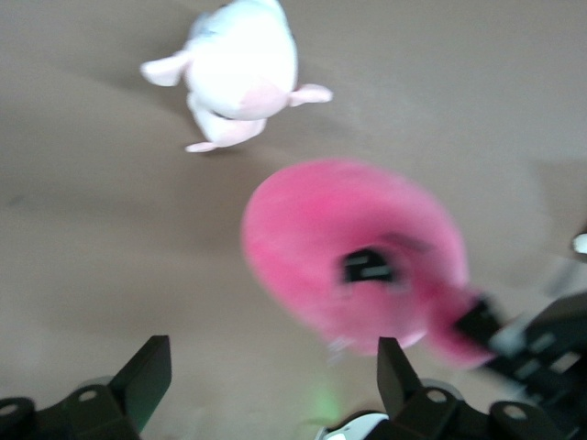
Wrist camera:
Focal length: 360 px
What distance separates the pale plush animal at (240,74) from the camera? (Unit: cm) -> 29.5 cm.
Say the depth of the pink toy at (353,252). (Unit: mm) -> 355 mm.
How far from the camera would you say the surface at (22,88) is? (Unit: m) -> 0.396 m.
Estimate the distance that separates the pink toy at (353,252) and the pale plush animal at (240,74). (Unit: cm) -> 19.4 cm.
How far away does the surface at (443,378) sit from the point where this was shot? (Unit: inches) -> 28.5 in.
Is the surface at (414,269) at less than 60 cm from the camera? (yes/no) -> Yes.
